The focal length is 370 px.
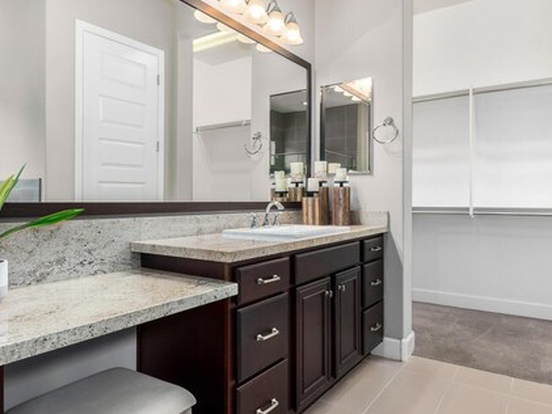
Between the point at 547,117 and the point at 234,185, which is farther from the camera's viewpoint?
the point at 547,117

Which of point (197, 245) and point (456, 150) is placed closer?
point (197, 245)

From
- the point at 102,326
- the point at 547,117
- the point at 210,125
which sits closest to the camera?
the point at 102,326

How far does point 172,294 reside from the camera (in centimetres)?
120

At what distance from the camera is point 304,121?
2.74 meters

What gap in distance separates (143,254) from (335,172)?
1.54 meters

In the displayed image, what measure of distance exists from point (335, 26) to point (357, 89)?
55 cm

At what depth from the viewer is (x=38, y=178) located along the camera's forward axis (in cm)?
134

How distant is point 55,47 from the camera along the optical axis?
4.42 feet

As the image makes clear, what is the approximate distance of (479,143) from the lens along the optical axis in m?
3.41

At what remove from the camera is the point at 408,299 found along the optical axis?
255cm

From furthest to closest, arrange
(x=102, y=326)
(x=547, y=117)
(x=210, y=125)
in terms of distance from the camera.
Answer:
(x=547, y=117) > (x=210, y=125) > (x=102, y=326)

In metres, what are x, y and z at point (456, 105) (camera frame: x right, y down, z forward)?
(1.78, -1.00, 3.51)

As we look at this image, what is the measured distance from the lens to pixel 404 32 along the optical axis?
2447 millimetres

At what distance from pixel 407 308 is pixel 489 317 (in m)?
1.31

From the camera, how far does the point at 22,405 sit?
113 centimetres

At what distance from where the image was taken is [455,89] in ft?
11.4

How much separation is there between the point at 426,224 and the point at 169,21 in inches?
121

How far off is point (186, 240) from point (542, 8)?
3591 mm

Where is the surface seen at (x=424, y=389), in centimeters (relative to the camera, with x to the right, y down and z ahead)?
(86, 105, 211)

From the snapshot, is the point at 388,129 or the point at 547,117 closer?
the point at 388,129

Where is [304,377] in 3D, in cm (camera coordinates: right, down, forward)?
(14, 79, 174)

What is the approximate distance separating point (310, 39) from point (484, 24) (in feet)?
6.01
